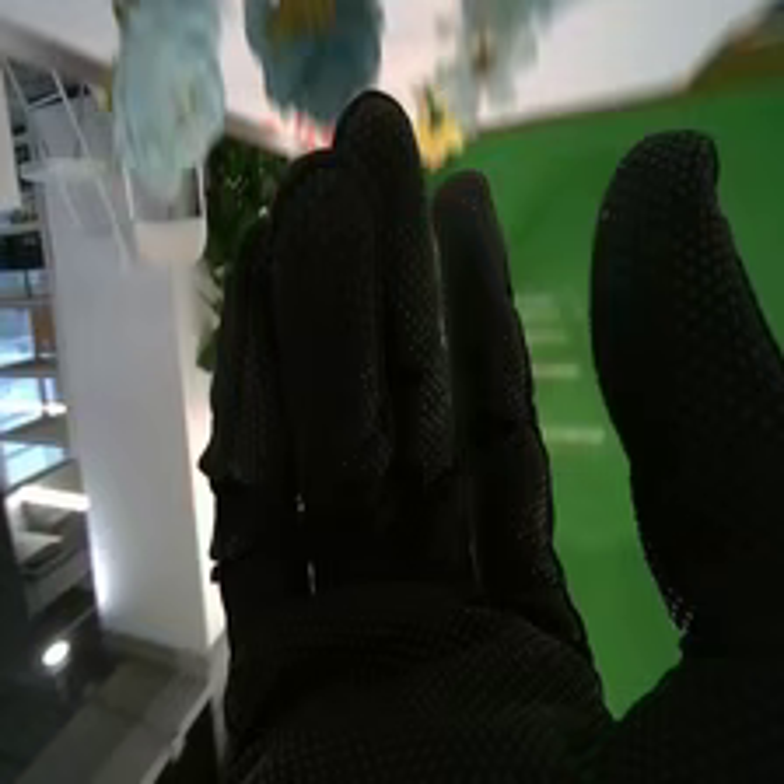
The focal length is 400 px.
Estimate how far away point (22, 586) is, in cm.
341.4
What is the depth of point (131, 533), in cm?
282.1
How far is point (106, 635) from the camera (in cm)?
302.7
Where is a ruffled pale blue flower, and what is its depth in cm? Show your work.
Pixel: (313, 75)
Endpoints: (264, 63), (379, 63)
Span in pixels = 379 - 264 = 115 px
Physical span ≈ 3.9 cm
Distance = focal length × physical span / span in pixels = 400 × 3.9 / 115 = 13.6 cm
